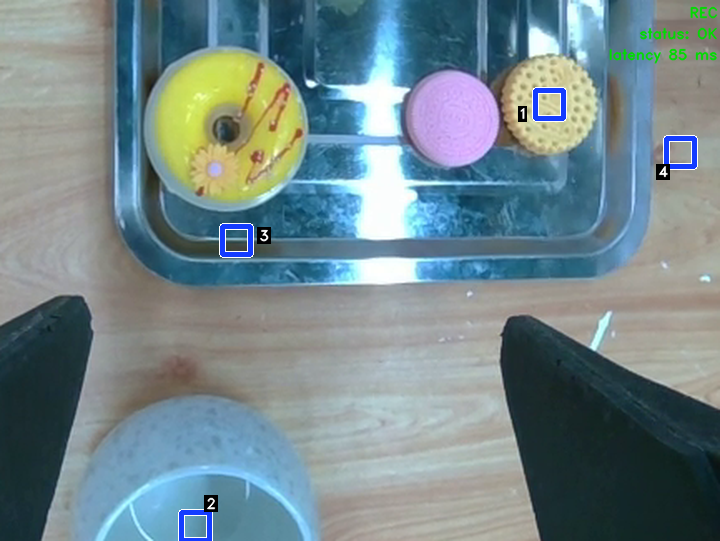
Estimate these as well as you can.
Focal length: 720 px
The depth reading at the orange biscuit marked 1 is 348 millimetres.
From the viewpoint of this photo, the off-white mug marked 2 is 324 millimetres away.
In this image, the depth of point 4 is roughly 385 millimetres.
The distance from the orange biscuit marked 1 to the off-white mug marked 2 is 256 millimetres.
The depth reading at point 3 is 323 millimetres.
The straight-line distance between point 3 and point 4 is 236 millimetres.
